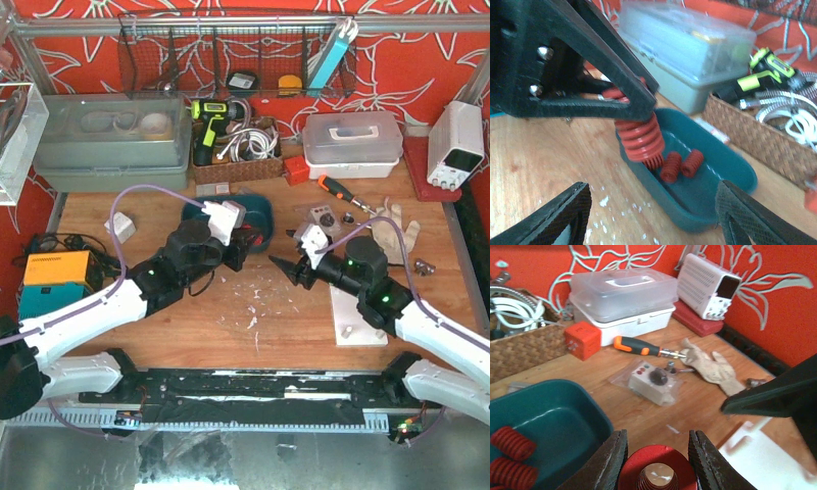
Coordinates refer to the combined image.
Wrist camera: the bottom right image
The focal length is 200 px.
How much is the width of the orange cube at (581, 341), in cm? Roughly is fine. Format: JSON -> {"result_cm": 8}
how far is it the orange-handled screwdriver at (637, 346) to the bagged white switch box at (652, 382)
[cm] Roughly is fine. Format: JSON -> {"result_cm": 13}
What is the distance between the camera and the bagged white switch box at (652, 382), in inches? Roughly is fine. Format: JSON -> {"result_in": 16}
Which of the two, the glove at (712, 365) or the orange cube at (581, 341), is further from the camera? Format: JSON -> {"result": "glove"}
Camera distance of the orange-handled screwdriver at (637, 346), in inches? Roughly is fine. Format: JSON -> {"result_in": 19}
